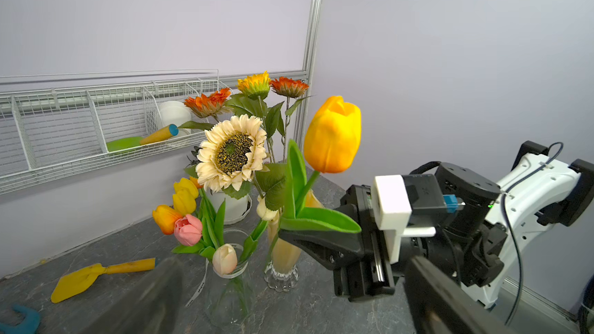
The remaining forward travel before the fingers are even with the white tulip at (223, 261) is 149 mm.
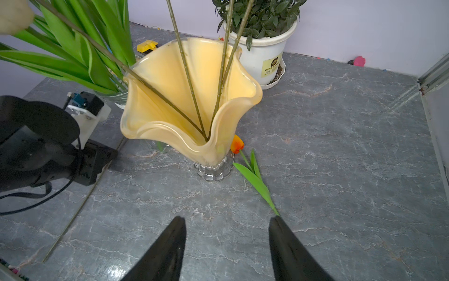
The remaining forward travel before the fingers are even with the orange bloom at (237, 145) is 239 mm.
